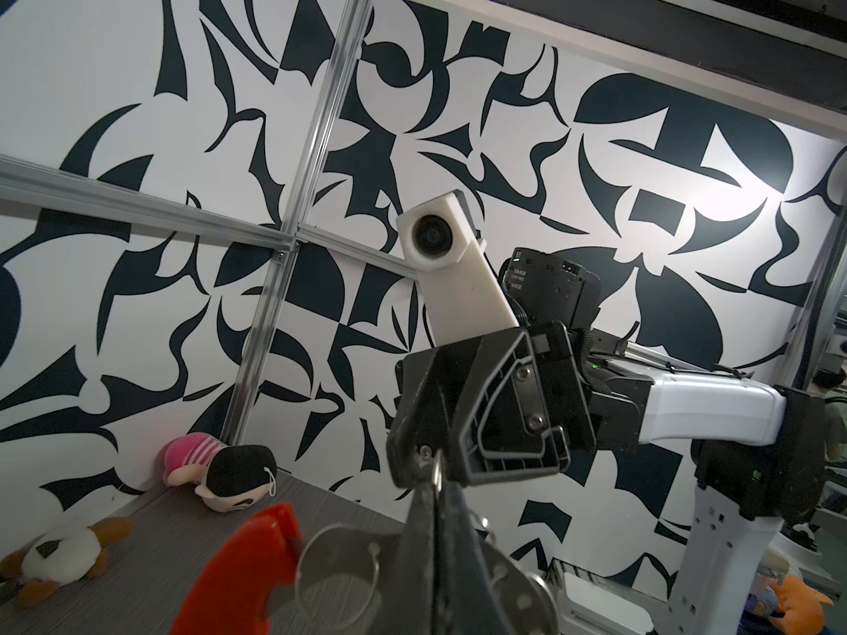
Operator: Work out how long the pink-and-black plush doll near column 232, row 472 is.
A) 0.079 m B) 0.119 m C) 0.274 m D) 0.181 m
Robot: D
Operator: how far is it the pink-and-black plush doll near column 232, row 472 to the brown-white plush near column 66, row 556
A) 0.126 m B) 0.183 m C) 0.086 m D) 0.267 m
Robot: B
